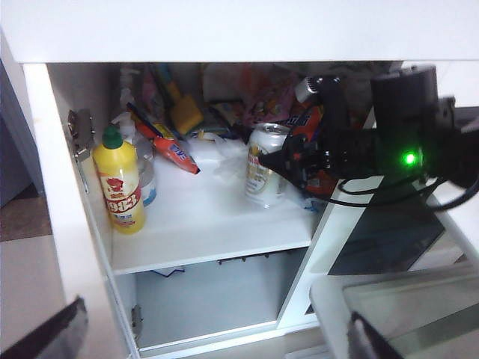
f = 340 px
Taken left-right from the claw, the can at <265, 185> is located 1.4 in right.
Looking through the camera, the can at <265, 185> is about 20.1 in away.
